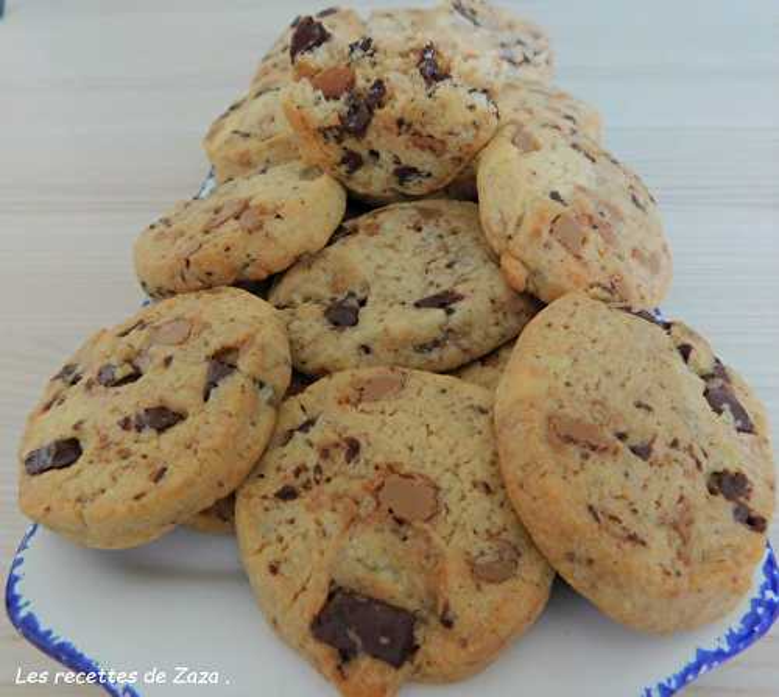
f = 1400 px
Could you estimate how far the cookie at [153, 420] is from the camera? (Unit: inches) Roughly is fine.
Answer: 12
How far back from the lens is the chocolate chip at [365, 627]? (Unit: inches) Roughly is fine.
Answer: 11
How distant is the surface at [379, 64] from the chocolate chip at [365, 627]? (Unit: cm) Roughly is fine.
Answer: 14
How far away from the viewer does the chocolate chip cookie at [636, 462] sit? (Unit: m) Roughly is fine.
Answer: 0.29
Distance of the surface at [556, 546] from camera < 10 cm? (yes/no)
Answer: no
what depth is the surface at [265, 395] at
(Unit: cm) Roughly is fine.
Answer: 31
